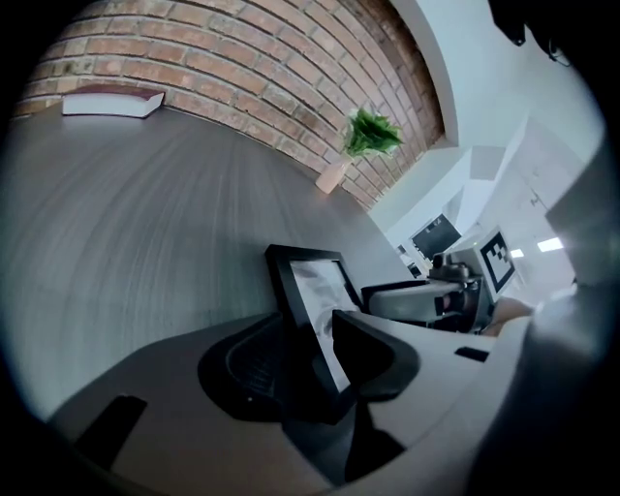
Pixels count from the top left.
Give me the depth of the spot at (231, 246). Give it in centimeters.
Maybe 12.5 centimeters.
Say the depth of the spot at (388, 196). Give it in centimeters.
83.4 centimeters from the camera.
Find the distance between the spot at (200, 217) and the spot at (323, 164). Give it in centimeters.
It's about 56.0 centimeters.
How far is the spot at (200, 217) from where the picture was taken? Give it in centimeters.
I'd say 12.1 centimeters.
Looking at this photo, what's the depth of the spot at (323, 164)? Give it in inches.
21.9 inches, roughly.
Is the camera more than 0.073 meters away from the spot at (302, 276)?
yes
